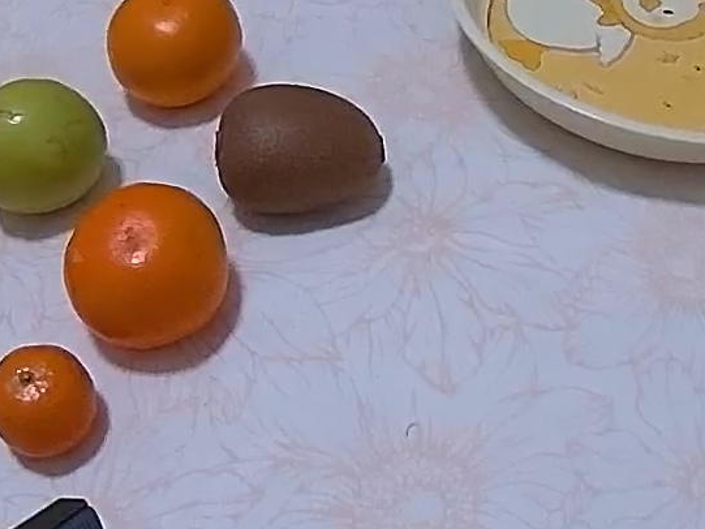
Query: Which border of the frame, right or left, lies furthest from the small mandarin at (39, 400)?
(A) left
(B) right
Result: B
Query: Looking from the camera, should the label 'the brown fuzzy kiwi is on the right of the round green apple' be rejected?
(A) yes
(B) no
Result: B
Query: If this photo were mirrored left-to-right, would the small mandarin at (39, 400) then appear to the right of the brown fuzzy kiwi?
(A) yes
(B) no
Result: A
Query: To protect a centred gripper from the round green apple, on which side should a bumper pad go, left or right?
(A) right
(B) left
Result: B
